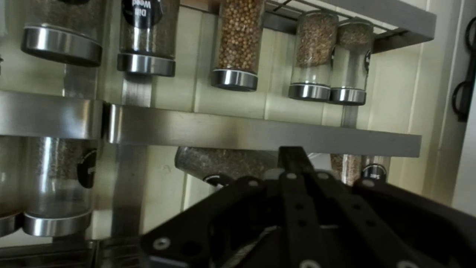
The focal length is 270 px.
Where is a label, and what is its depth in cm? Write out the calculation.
Position in the image: (146, 19)
Endpoints: (123, 14), (162, 14)
Size in the image = 162 − 123 = 39 px
Actual size ≈ 2.8 cm
Distance from the camera = focal length × actual size / size in the image = 270 × 2.8 / 39 = 19.4 cm
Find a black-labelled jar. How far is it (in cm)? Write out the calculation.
Position in the image: (146, 58)
Endpoints: (120, 34), (175, 38)
Size in the image = √((175 − 120)² + (38 − 34)²) = 55 px
Actual size ≈ 4.0 cm
Distance from the camera = focal length × actual size / size in the image = 270 × 4.0 / 55 = 19.6 cm
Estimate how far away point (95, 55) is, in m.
0.18
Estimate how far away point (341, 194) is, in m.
0.11
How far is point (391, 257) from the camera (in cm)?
7.2
